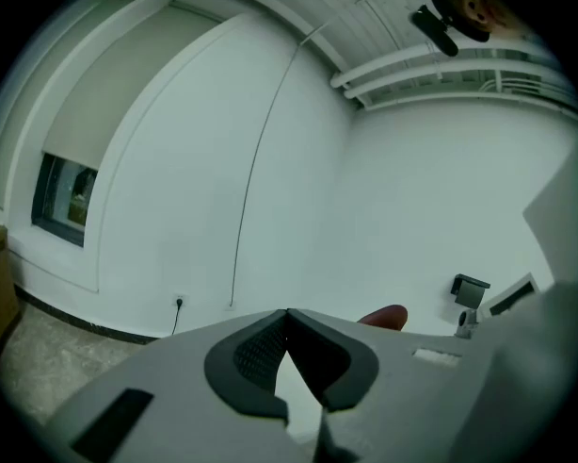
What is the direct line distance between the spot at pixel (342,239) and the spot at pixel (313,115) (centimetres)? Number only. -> 110.8
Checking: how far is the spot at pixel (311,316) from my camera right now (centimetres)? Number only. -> 9.0
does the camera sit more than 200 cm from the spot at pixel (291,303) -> Nope.
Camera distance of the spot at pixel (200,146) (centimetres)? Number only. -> 65.6
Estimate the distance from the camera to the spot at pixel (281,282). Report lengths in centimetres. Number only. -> 110.8
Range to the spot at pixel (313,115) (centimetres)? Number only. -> 106.1
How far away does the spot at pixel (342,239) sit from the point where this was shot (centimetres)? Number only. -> 109.6
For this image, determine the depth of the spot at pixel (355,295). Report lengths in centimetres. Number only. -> 87.2
